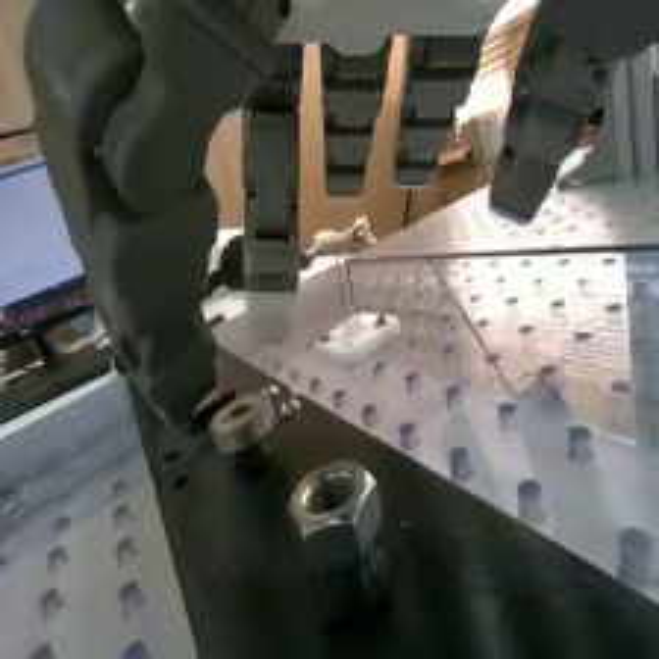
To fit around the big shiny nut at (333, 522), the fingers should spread 0.7 in.
